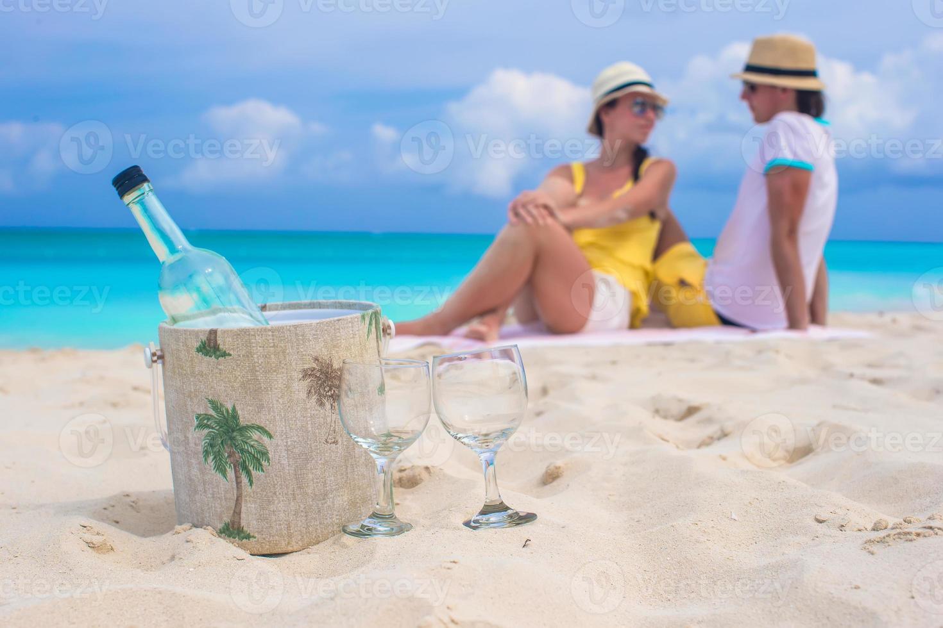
> Guess how far the wine bottle seen at column 186, row 266 is from the lens. (in centimetres) Digits only.
110.3
> What distance is there between the wine bottle seen at column 186, row 266 and the ice bucket seen at column 266, row 423? (in centimetres) Digits only.
17.0
> What's the depth to the surface at column 475, row 372? (in centimetres) Digits only.
105.3
> Estimate the camera's range to the wine glass seen at column 483, row 416. (in centimetres) Digits only.
105.4
> Need depth of the surface at column 313, row 505 from the camera. (in centimetres) Digits only.
107.7
> Find the depth of the ice bucket. (in centimetres) Digits only.
105.9
> how far away is the surface at column 358, row 411 from the camera in this shot
(in centimetres) Digits only.
104.9
